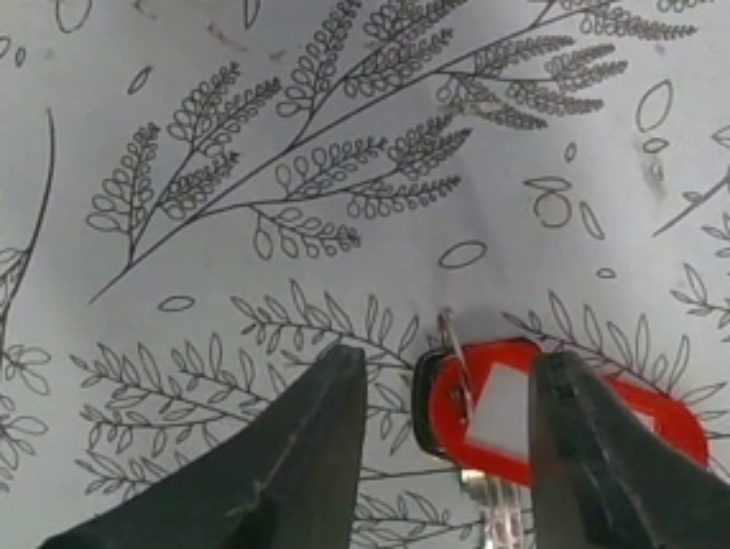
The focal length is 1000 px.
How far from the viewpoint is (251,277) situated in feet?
0.541

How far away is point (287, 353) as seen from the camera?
167mm

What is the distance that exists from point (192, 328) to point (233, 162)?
0.028 meters

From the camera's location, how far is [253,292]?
0.543 feet

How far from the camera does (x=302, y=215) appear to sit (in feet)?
0.535

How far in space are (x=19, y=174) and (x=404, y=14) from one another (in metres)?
0.067

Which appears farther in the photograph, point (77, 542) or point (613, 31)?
point (613, 31)

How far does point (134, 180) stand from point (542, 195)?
6.6 cm

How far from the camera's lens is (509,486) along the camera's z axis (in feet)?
0.555

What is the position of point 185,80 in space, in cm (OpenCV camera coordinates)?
(-2.8, -3.1, 16.0)

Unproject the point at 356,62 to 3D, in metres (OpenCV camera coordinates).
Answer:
(-0.001, -0.034, 0.159)

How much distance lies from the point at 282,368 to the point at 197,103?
45mm

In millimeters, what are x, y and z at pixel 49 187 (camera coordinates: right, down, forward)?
(-50, -14, 164)

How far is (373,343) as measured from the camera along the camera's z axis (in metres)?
0.166

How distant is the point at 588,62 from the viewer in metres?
0.157

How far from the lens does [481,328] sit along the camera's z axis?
165 millimetres

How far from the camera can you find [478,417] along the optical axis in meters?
0.164

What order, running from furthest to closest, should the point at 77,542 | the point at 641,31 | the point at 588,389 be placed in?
the point at 641,31, the point at 588,389, the point at 77,542

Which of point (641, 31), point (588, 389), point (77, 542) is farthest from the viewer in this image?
point (641, 31)

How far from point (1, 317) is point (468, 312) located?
0.076 metres

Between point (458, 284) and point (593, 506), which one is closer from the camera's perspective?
point (593, 506)

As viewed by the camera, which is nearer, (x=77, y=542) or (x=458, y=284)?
(x=77, y=542)

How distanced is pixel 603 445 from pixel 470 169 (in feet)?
0.224
